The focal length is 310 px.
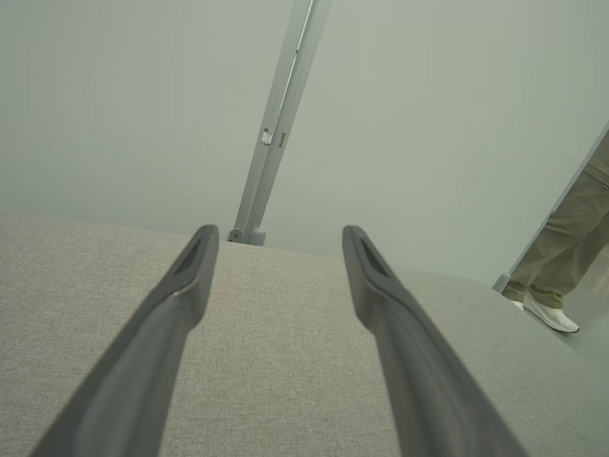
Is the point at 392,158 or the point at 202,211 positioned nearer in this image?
the point at 202,211

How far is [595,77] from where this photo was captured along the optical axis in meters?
0.902

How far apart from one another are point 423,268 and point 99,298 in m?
0.990

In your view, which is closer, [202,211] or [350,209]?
[202,211]

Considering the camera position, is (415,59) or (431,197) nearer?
(415,59)

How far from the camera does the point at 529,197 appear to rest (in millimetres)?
1060

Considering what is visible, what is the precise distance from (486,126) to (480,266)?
0.508 m

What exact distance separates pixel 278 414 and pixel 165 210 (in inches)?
22.96

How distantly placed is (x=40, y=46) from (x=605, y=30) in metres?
1.317

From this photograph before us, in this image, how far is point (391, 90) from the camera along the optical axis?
0.749 m

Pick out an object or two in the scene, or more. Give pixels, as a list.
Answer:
- person (582, 223)

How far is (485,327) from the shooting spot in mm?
498

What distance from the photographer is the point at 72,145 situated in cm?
57.8

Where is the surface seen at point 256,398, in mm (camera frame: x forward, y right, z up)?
(250, -39, -137)

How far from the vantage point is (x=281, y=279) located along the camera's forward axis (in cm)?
41.6

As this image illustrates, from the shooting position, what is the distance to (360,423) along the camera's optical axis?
26.8cm

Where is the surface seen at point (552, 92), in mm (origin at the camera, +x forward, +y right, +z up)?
(887, 673, 369)

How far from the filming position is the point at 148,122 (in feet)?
1.986
